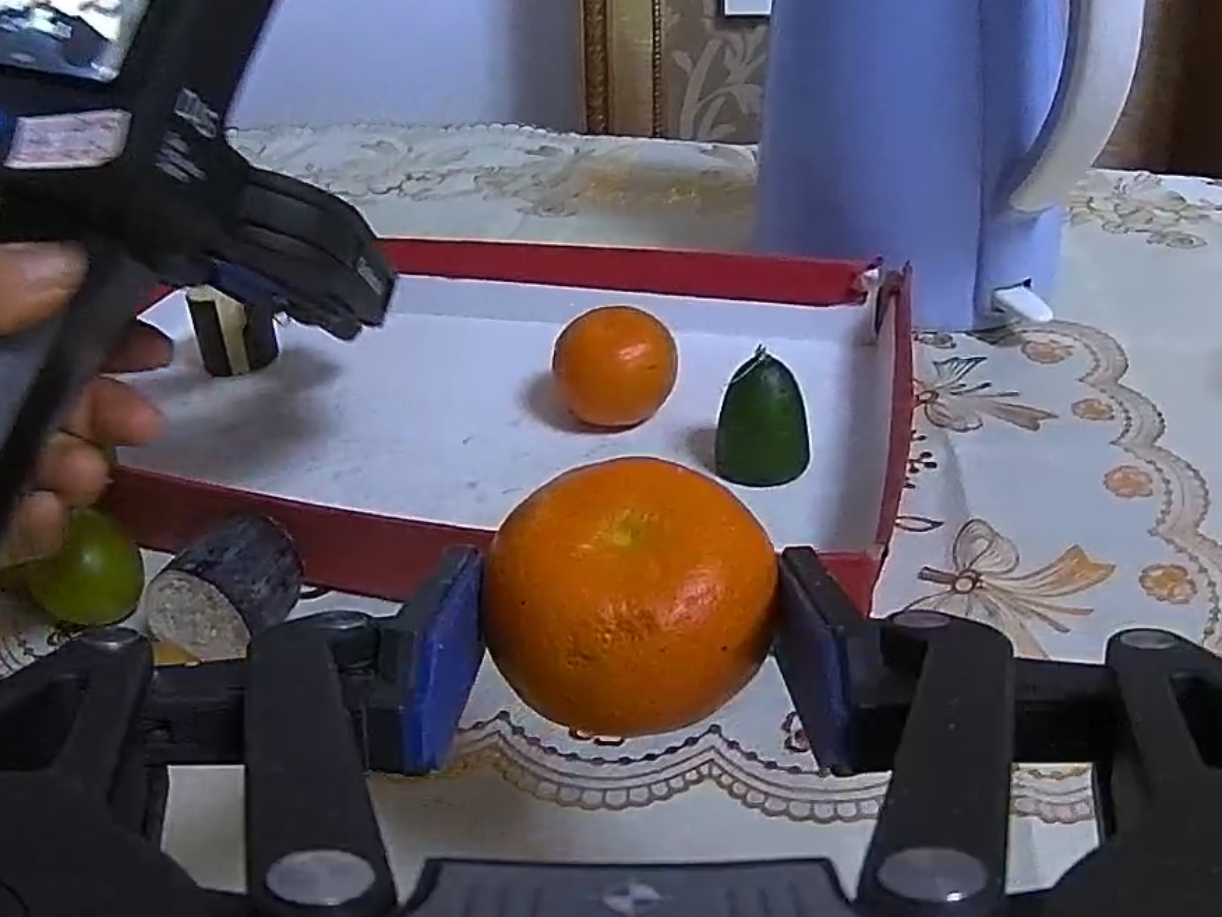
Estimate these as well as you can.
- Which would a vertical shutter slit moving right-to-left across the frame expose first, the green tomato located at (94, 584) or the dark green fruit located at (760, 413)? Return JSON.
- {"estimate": "the dark green fruit"}
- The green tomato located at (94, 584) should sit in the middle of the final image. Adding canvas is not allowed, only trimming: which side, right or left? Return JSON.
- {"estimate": "right"}
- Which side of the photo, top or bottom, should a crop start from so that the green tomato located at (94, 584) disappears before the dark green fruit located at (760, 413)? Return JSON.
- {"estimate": "bottom"}
